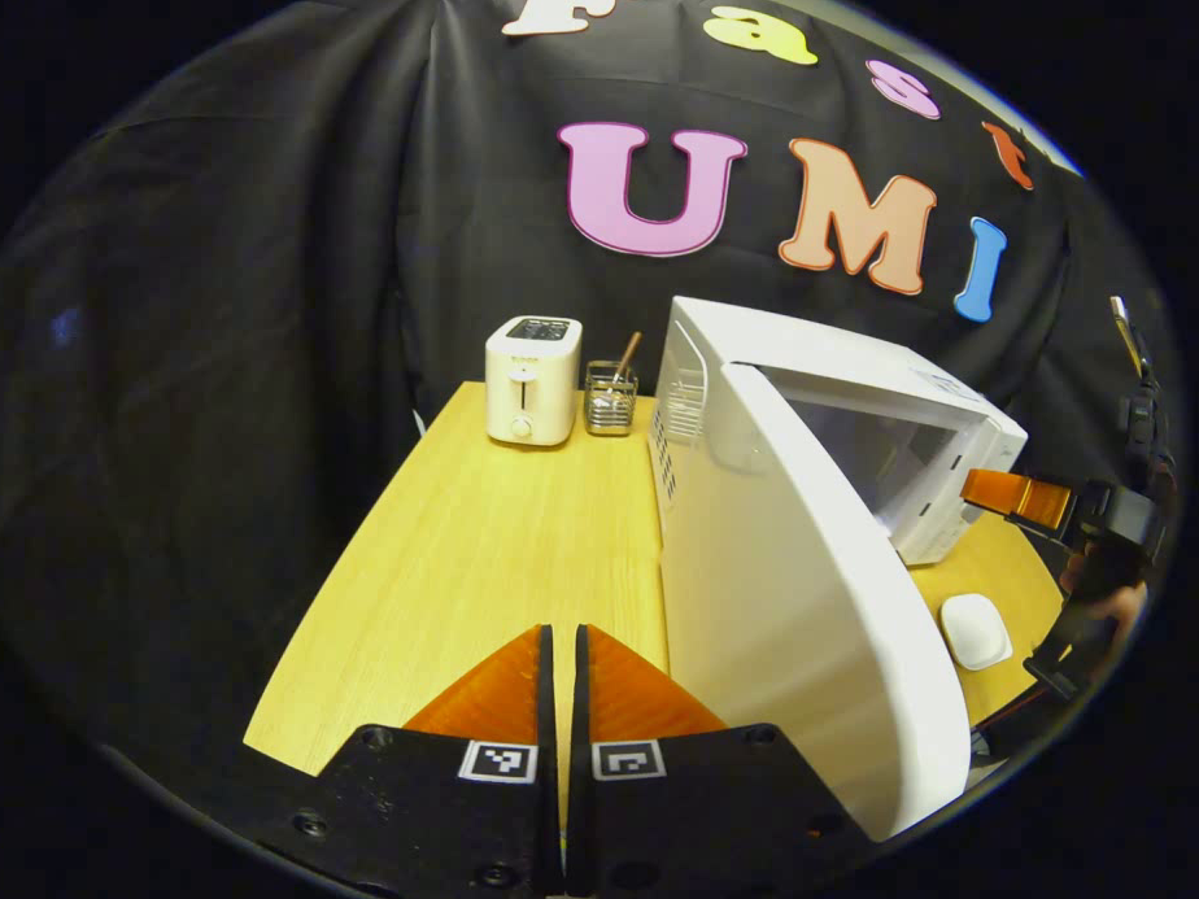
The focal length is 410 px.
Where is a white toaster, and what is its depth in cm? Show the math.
Location: (532, 350)
Endpoints: (486, 377), (576, 383)
Apparent span = sqrt((576 - 486)^2 + (383 - 377)^2) = 90 px
Actual span: about 12.5 cm
Distance = focal length * actual span / apparent span = 410 * 12.5 / 90 = 56.9 cm
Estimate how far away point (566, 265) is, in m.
0.686
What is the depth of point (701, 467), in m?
0.317
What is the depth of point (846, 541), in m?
0.128
